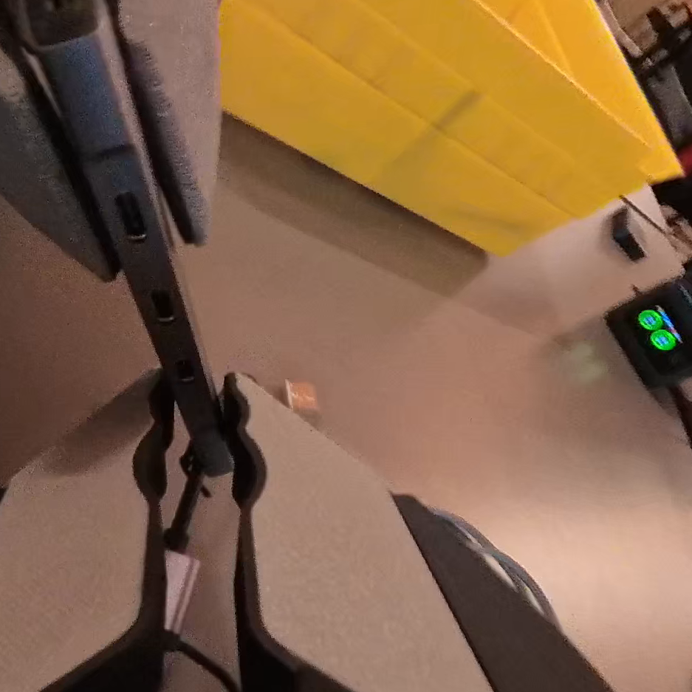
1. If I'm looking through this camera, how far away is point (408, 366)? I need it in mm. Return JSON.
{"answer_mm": 321}
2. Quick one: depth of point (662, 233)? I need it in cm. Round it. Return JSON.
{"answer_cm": 83}
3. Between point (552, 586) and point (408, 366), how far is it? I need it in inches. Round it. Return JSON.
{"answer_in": 5}
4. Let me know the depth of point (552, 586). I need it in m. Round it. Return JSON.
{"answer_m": 0.32}
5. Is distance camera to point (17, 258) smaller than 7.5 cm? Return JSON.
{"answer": false}
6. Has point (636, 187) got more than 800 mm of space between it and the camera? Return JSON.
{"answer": false}
